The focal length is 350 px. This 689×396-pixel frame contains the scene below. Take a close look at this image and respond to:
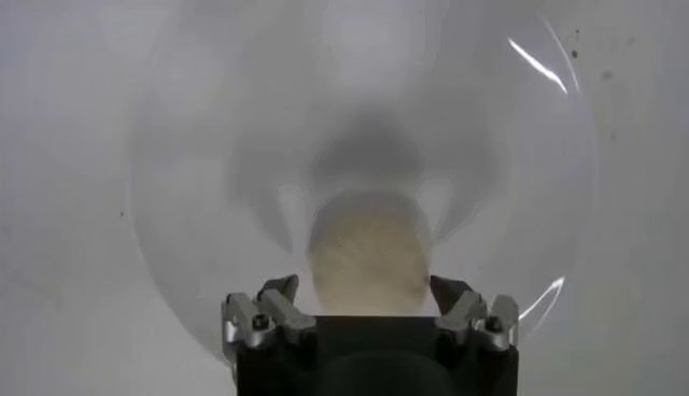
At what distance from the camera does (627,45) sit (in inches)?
10.34

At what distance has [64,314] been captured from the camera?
240mm

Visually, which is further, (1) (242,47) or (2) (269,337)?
(1) (242,47)

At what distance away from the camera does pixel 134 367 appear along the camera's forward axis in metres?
0.245

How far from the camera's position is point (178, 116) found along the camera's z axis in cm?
22.5

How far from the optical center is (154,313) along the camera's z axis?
244 millimetres

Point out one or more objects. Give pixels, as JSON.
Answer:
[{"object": "baozi", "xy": [368, 256]}]

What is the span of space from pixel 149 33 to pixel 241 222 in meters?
0.143

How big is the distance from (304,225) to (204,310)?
91 mm

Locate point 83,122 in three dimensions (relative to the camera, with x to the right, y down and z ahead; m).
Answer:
(-0.180, -0.052, 0.236)

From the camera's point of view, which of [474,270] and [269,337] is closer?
[269,337]

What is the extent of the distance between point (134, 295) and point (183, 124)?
0.406 feet

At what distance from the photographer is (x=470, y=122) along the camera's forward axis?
0.246 meters

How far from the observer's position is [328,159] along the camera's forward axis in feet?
0.806

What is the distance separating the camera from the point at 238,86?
0.232m

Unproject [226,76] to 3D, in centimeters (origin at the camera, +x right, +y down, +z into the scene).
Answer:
(-8.0, -8.0, 22.9)

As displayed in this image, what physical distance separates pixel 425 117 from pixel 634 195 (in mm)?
175

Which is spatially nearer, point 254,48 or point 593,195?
point 254,48
